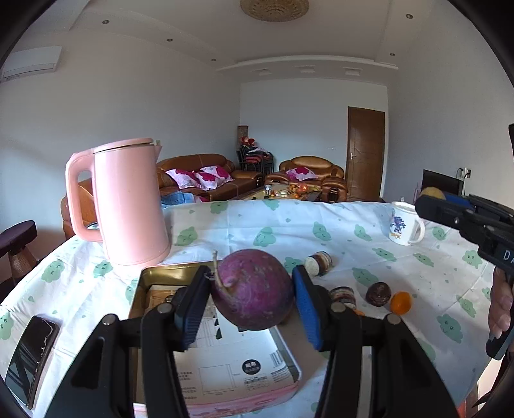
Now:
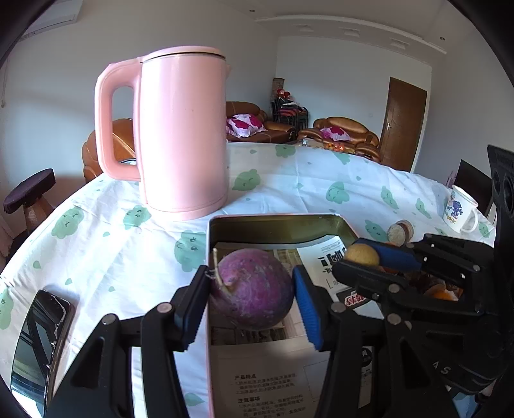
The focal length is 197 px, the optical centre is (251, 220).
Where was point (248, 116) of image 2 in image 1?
[215, 167]
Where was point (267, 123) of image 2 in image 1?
[234, 173]
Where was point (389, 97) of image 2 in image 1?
[349, 127]
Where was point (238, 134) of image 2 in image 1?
[206, 187]
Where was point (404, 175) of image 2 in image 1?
[340, 206]
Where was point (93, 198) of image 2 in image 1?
[71, 253]
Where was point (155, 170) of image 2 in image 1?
[111, 235]
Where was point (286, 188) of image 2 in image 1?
[218, 239]
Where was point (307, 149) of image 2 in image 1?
[239, 203]
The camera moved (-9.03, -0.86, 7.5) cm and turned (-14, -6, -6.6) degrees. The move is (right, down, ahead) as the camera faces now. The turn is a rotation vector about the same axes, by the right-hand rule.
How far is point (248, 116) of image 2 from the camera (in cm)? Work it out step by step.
In image 1: (215, 167)
Lens distortion: too large to triangulate
Depth by eye ≈ 278.5 cm
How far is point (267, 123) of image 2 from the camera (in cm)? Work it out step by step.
In image 1: (234, 173)
Lens distortion: too large to triangulate
Depth by eye ≈ 324.9 cm
